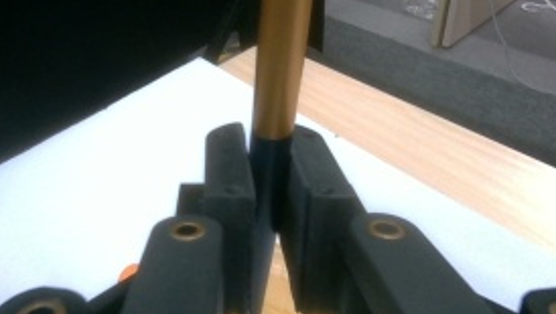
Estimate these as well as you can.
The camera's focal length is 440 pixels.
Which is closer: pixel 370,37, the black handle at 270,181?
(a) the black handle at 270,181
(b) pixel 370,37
(a) the black handle at 270,181
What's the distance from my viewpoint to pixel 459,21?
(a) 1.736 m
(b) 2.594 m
(a) 1.736 m
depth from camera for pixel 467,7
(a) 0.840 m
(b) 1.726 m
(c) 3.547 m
(b) 1.726 m
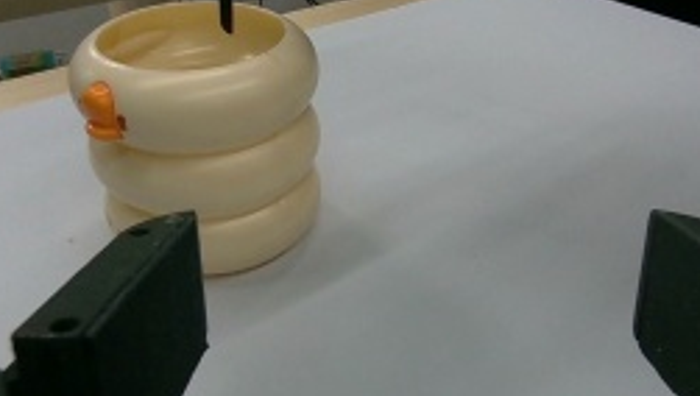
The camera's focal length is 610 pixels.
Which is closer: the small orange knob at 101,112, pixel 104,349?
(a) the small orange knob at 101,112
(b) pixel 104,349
(b) pixel 104,349
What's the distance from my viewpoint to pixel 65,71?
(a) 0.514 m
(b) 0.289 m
(a) 0.514 m
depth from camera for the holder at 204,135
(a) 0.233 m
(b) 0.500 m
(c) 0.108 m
(a) 0.233 m
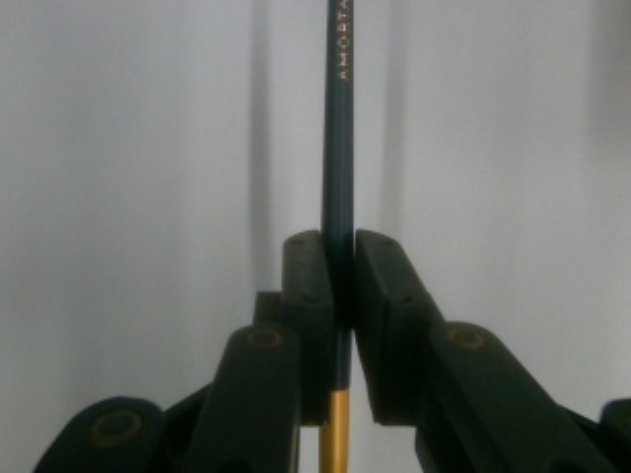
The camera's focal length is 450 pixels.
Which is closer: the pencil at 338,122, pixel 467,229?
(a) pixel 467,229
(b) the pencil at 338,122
(b) the pencil at 338,122
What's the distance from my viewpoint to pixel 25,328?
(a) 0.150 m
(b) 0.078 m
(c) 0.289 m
(a) 0.150 m
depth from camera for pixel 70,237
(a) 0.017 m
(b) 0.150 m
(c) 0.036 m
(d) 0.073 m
(b) 0.150 m
